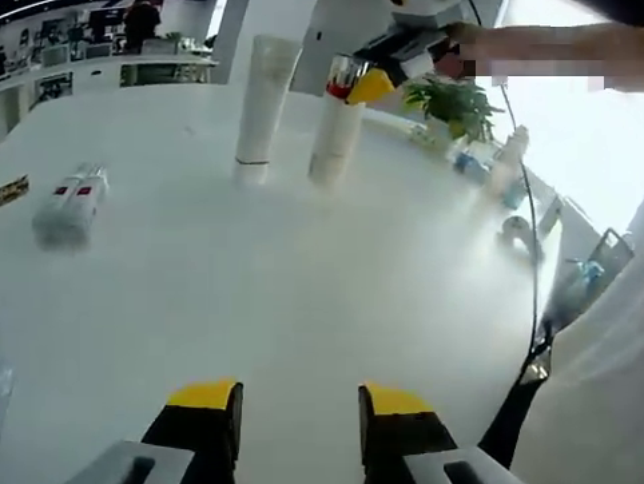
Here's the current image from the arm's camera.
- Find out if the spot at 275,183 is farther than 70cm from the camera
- No.
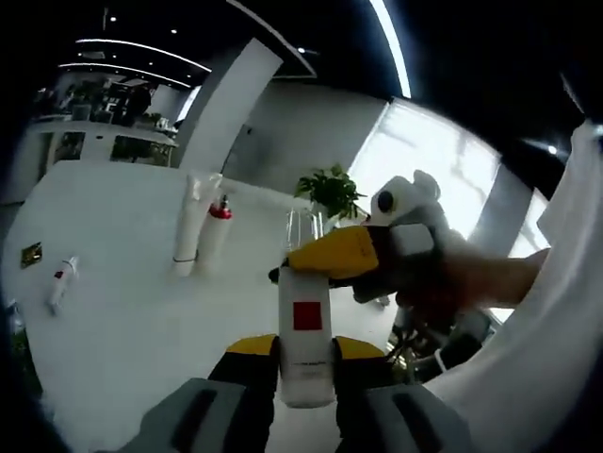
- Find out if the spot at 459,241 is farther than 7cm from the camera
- Yes.
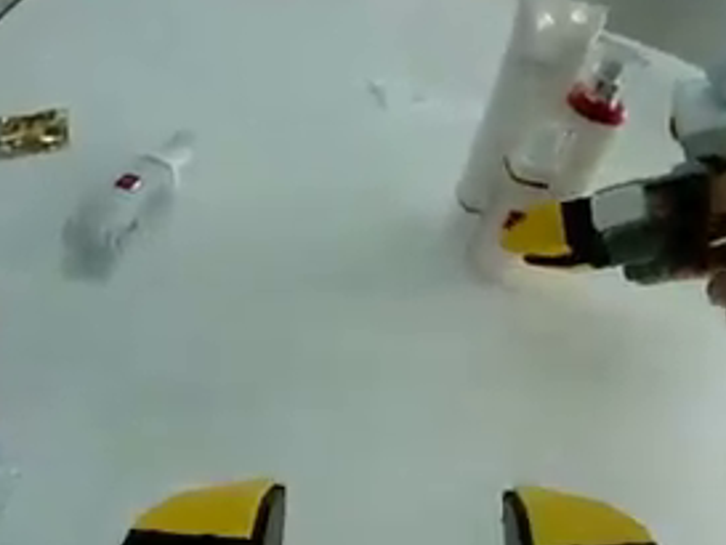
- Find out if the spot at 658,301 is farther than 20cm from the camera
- Yes.
